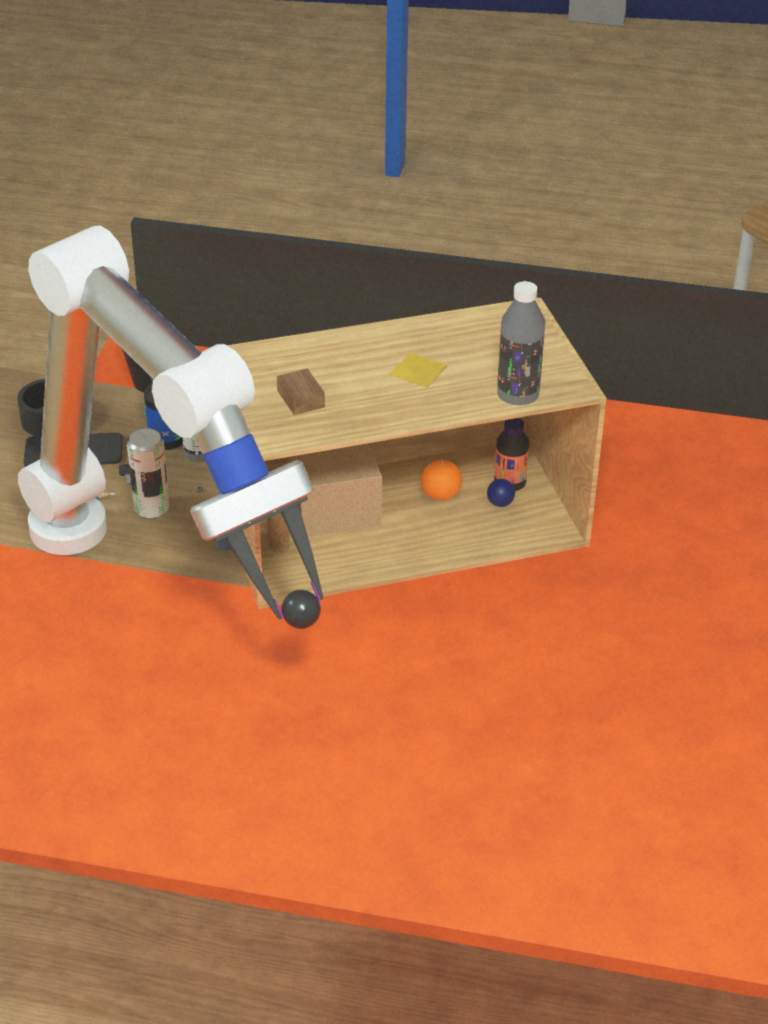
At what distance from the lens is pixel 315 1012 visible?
2790 mm

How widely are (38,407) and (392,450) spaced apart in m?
0.58

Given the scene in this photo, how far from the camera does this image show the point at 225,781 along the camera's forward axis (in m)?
2.24

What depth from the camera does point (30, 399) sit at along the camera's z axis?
2812 mm

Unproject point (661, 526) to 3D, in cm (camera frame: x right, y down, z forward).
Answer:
(41.2, 2.2, 262.7)

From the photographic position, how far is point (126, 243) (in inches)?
179.02

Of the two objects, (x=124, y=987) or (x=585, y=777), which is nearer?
(x=585, y=777)

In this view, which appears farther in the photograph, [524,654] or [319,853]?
[524,654]

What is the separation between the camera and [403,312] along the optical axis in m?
3.05

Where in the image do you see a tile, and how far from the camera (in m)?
(418,369), 2.463 m

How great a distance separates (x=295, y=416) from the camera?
93.70 inches

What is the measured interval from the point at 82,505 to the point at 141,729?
40.2cm

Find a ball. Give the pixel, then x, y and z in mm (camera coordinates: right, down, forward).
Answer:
(500, 492), at (172, -29, 2617)

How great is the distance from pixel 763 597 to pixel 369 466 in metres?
0.59

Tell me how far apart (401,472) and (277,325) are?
1.782 feet

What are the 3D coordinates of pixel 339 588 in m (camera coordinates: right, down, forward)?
(-0.063, 0.108, 2.504)

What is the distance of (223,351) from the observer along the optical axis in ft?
7.09

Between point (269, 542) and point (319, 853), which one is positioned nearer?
point (319, 853)

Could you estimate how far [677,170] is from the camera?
4.87 metres
